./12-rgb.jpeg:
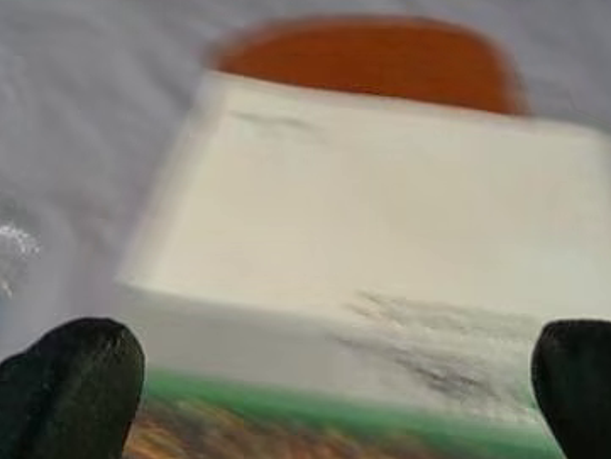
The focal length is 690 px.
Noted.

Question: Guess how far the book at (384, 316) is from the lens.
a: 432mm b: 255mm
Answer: b: 255mm

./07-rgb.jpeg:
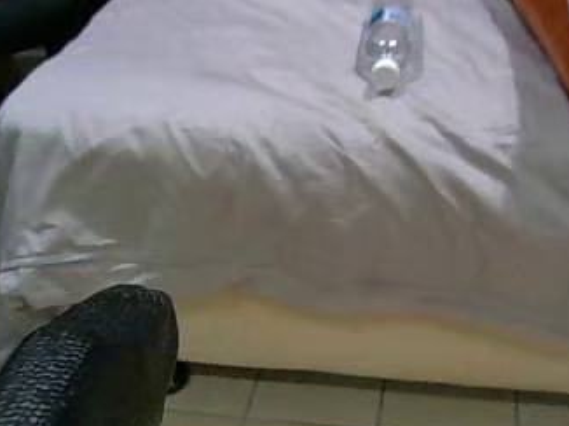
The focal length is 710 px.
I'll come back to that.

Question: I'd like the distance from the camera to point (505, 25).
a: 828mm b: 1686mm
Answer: a: 828mm

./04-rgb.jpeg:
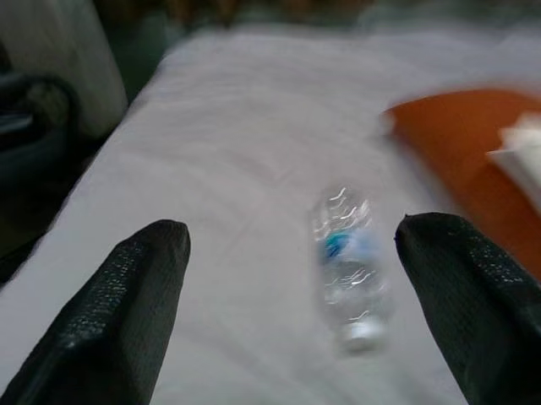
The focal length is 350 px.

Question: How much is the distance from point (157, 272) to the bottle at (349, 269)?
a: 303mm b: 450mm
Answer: a: 303mm

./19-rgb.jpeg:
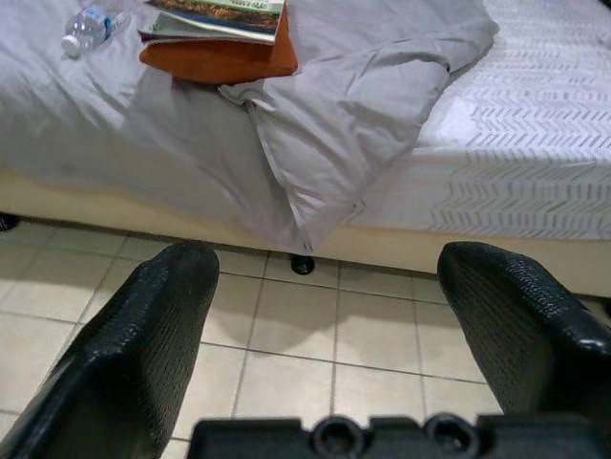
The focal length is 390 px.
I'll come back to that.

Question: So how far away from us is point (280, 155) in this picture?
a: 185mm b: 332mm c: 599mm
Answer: c: 599mm

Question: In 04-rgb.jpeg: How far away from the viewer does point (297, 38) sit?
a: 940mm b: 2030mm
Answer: a: 940mm

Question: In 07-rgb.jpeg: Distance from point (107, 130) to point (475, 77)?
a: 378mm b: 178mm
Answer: a: 378mm

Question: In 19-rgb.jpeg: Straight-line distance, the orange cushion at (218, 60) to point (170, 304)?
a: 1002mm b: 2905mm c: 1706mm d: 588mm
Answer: d: 588mm

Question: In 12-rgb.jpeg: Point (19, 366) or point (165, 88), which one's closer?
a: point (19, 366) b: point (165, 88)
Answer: a: point (19, 366)

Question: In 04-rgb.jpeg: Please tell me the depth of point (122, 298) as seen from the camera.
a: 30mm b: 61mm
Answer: b: 61mm

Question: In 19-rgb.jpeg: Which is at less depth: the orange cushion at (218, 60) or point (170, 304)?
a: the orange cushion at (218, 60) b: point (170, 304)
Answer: b: point (170, 304)

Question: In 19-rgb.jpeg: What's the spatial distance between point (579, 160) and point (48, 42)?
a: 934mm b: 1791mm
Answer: a: 934mm

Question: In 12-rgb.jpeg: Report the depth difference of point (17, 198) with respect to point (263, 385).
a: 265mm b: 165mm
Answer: a: 265mm

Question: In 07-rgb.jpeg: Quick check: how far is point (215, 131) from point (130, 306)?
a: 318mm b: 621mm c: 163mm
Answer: b: 621mm

